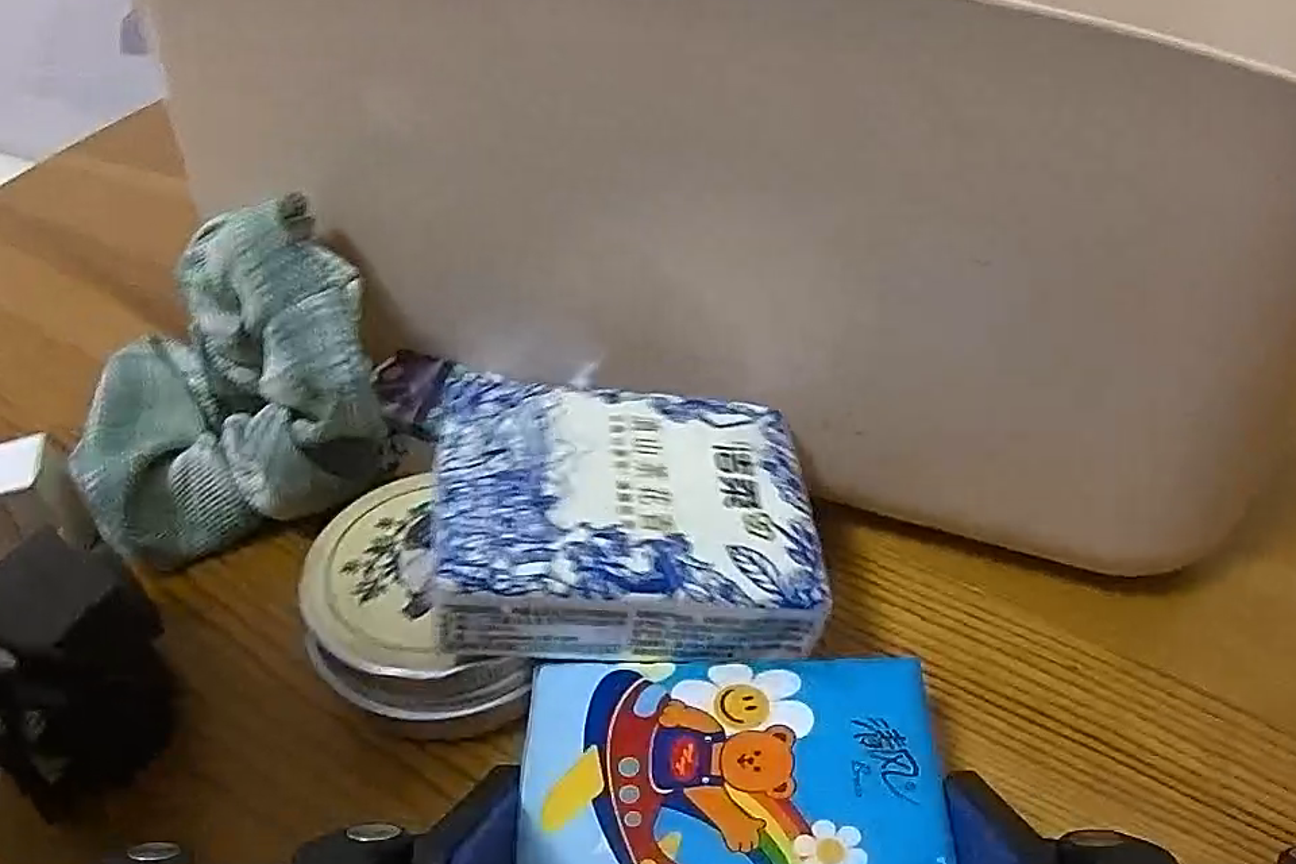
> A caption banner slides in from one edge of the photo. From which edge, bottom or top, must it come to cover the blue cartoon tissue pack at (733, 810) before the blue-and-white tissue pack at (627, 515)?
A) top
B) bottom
B
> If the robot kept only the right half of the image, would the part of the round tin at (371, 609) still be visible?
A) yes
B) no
B
